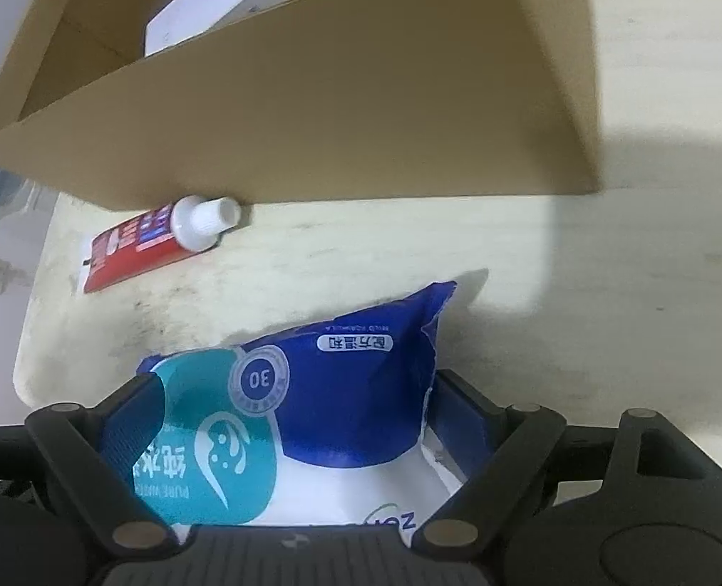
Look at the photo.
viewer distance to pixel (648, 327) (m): 0.165
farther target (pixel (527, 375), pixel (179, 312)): pixel (179, 312)
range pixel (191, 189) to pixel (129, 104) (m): 0.092
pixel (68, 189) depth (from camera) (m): 0.293
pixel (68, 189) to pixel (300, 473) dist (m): 0.263
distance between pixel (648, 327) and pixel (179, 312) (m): 0.235
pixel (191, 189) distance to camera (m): 0.262
